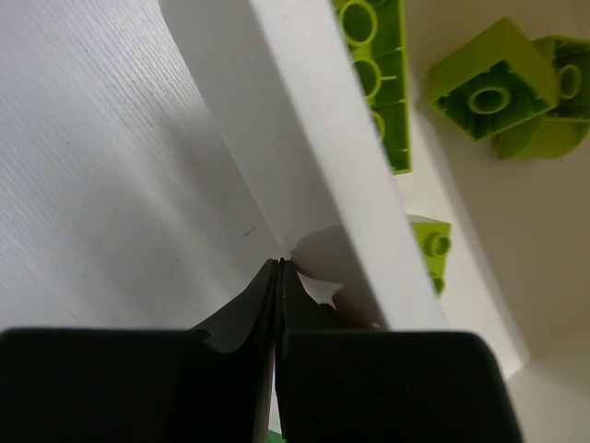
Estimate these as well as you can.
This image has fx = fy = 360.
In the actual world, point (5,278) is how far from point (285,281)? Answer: 242 millimetres
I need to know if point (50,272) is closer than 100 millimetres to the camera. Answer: nope
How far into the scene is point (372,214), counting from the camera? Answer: 90 millimetres
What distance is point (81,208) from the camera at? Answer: 259 millimetres
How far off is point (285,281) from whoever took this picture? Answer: 115 millimetres
